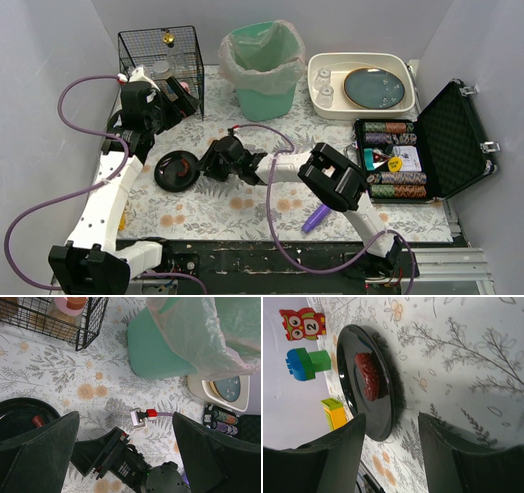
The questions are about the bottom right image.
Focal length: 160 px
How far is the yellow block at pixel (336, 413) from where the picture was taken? Approximately 371 mm.
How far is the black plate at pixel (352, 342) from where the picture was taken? Approximately 196 mm.
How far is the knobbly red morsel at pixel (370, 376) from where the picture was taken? Approximately 176 mm.
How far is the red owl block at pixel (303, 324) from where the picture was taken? Approximately 284 mm.
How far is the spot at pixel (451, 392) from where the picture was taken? Approximately 117 mm.
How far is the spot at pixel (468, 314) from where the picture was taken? Approximately 92 mm.
